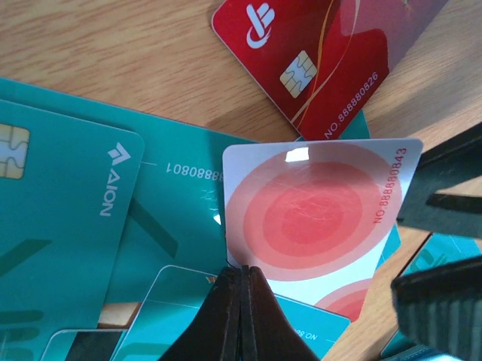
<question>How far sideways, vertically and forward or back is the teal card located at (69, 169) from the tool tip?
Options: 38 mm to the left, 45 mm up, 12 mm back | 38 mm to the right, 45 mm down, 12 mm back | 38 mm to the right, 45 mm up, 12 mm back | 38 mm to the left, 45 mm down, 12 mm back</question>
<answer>38 mm to the left, 45 mm up, 12 mm back</answer>
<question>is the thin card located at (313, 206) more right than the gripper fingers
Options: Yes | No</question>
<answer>Yes</answer>
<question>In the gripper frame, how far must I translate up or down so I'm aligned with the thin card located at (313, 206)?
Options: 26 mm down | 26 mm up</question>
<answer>26 mm up</answer>
